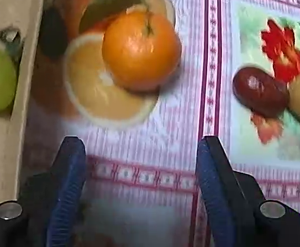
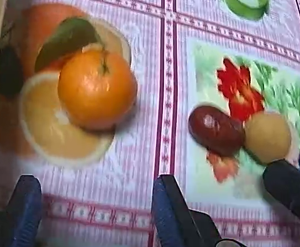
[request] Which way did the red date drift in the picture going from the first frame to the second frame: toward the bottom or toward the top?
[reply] toward the bottom
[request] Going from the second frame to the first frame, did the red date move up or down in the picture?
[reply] up
